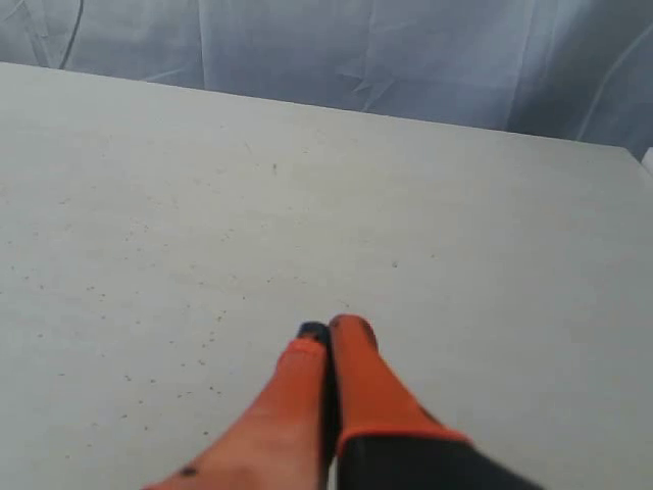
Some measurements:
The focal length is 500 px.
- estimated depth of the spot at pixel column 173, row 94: 25 inches
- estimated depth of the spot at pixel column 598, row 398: 13 inches
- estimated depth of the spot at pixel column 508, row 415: 12 inches
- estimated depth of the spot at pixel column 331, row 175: 21 inches
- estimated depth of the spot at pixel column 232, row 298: 14 inches
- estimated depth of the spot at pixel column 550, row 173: 23 inches
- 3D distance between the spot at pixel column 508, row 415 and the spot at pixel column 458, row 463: 11 inches
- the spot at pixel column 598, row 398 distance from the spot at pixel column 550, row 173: 12 inches
